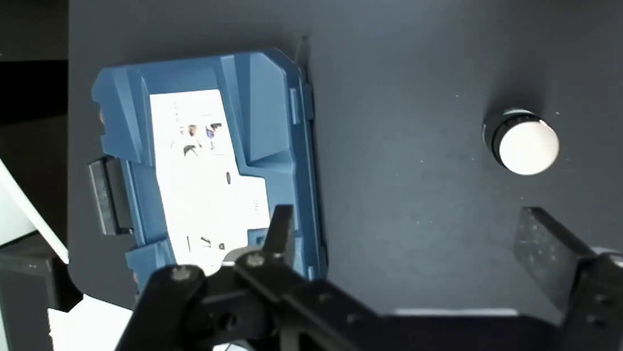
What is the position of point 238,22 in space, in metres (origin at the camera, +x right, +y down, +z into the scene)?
(-0.099, -0.209, 0.571)

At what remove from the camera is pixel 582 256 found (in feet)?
0.40

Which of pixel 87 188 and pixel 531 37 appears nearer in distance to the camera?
pixel 531 37

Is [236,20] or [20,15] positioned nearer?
[236,20]

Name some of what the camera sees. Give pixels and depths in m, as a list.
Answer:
- smooth black table (396, 109): 0.545 m
- small round dark bottle (522, 142): 0.404 m
- flat white paper sheet (204, 178): 0.545 m
- flat dark-blue hard plastic case (257, 137): 0.508 m

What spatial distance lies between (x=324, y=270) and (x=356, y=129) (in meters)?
0.21

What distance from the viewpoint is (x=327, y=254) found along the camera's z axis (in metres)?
0.63

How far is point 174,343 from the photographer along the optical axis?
86mm

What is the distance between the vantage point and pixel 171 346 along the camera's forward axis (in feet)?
0.28

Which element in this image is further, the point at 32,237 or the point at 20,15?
the point at 32,237

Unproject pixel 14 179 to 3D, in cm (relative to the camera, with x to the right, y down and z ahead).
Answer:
(-77.8, 1.1, 112.8)

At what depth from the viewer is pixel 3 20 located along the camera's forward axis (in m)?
1.06

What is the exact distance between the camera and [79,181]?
71.1cm

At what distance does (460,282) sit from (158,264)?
432 mm

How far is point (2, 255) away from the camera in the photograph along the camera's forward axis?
1225 millimetres

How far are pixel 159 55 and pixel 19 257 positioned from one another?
942mm

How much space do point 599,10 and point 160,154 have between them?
0.56 metres

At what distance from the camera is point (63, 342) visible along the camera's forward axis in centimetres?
117.7
